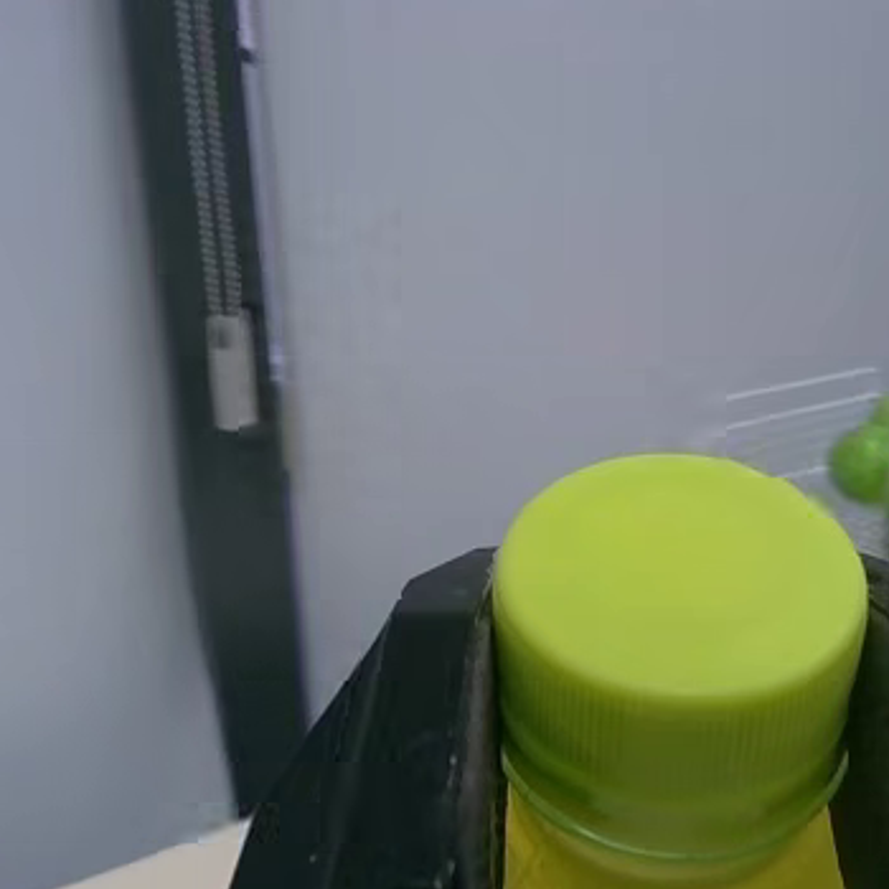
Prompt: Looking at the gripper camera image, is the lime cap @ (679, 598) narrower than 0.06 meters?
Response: yes

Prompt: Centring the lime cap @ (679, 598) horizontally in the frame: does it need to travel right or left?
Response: left

